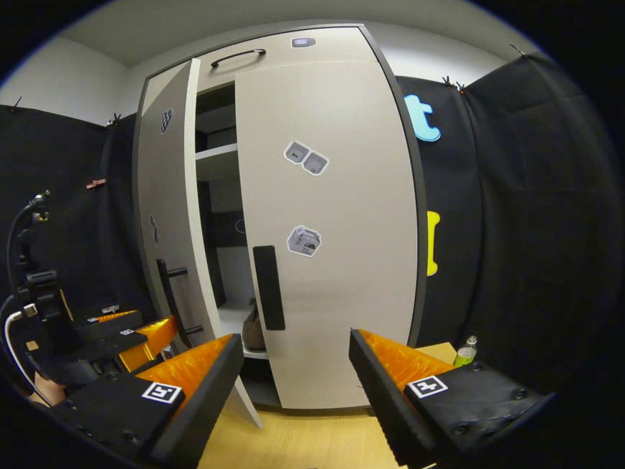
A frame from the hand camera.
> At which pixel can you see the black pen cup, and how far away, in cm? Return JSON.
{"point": null, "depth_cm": null}
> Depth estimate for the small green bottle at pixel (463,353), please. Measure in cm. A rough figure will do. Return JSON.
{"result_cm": 51}
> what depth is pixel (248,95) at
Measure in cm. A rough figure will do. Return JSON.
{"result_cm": 28}
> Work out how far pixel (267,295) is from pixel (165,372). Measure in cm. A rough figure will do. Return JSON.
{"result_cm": 21}
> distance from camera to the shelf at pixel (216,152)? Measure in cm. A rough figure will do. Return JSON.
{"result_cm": 36}
